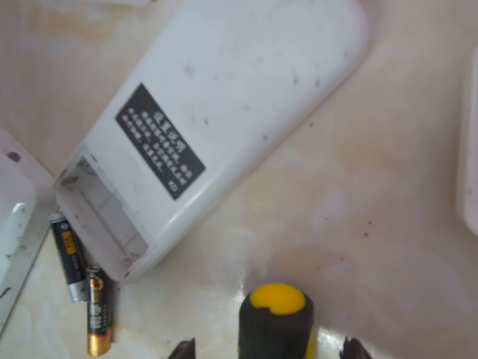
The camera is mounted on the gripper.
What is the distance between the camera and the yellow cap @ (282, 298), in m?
Somewhere near 0.096 meters.
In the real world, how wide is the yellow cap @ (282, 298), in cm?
1.1 centimeters
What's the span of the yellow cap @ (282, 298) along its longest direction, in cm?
It comes to about 1.9 centimeters.
